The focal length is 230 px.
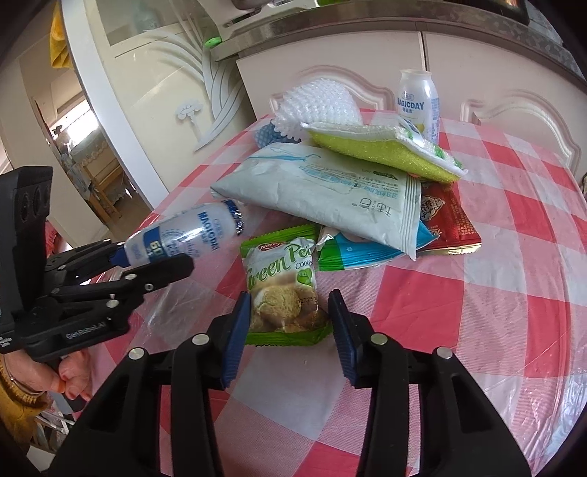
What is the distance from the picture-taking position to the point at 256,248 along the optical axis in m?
0.146

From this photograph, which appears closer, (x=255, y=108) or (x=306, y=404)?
(x=306, y=404)

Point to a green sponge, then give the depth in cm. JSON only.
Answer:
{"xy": [385, 150], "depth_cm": 11.5}

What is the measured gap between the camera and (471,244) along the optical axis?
0.110 meters

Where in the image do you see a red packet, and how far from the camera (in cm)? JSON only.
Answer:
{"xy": [447, 219], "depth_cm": 12.1}

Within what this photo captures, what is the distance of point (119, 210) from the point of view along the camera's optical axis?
1.983 m

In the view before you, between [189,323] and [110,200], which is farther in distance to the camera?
[110,200]

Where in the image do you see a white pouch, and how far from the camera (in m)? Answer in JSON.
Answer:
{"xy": [330, 191], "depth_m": 0.131}

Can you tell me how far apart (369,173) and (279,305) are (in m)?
0.113

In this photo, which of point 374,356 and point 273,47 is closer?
point 374,356

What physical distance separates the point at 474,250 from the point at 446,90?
0.313m

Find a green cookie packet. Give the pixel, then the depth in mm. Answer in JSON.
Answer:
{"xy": [280, 271], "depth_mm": 126}

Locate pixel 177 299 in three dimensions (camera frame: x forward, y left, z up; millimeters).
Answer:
(167, 94, -50)

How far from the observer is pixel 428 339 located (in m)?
0.097

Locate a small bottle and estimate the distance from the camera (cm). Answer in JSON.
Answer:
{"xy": [418, 102], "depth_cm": 14.3}

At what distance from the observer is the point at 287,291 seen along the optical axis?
0.119 meters

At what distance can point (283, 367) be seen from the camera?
112 mm

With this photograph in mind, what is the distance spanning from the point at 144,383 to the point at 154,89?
0.547 meters

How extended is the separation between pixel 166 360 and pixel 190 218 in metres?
0.107

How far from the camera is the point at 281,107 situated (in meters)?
0.208

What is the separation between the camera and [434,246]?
121mm

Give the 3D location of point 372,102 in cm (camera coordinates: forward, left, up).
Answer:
(33.8, -15.1, 25.2)

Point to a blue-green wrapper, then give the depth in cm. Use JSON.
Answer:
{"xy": [352, 250], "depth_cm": 12.9}
